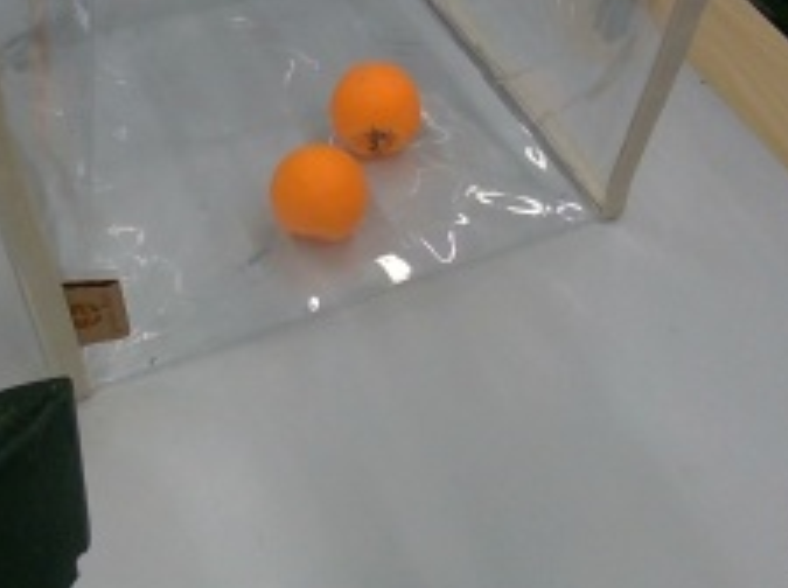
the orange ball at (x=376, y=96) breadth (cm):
3.9
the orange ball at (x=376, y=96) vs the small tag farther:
orange ball
